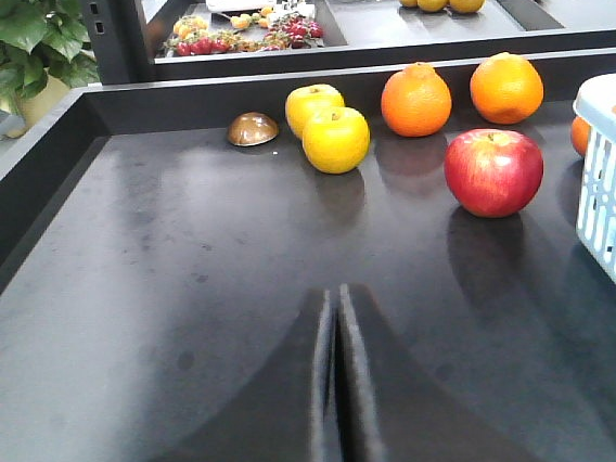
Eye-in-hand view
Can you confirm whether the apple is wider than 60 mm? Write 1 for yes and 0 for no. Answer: 1
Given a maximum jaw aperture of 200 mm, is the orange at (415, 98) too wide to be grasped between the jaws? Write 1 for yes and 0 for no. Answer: 0
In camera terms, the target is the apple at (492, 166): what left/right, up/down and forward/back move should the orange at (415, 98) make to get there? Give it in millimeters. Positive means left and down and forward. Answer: (-47, 97, -172)
